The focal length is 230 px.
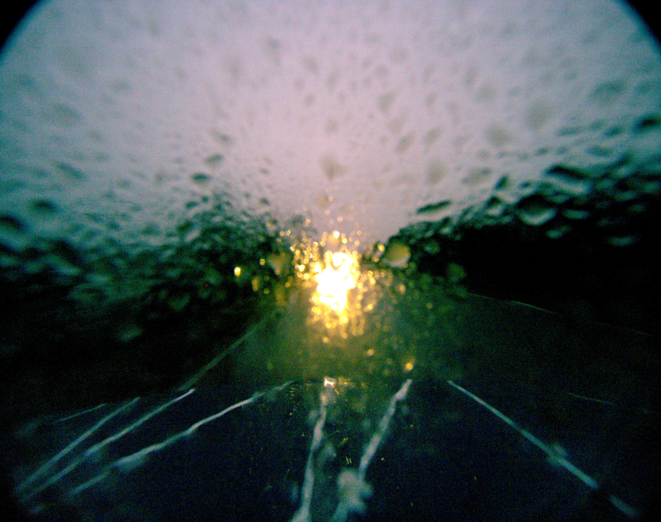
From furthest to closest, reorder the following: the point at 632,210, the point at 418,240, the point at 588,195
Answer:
the point at 418,240
the point at 588,195
the point at 632,210

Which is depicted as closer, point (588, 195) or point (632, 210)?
point (632, 210)

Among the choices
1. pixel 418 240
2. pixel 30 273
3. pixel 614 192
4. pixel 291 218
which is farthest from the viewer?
pixel 291 218

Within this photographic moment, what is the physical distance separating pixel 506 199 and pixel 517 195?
2.27m

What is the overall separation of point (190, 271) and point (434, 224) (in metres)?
42.5

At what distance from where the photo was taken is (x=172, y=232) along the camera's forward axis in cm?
1391

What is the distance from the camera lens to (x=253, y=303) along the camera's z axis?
29.8ft

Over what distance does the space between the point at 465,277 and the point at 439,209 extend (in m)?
12.1

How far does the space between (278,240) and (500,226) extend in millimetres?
22586

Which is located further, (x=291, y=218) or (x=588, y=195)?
(x=291, y=218)

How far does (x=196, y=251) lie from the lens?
13646mm

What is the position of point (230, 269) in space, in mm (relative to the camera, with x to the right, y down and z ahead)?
(-7268, 414, 16587)

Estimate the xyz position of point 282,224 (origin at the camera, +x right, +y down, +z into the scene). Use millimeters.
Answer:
(-5684, -4556, 26812)

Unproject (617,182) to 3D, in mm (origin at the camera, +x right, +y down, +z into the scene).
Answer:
(10997, -3102, 8936)

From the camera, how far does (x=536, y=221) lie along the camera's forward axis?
1333 centimetres

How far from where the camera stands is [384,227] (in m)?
2.58

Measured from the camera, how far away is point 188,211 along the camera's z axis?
46.2ft

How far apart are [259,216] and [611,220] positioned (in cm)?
2404

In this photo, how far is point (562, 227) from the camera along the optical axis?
11100 millimetres

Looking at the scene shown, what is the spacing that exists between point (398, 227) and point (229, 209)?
26.6 m

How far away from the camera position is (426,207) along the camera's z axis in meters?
26.5

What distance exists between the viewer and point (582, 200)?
401 inches

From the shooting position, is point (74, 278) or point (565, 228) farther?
point (74, 278)
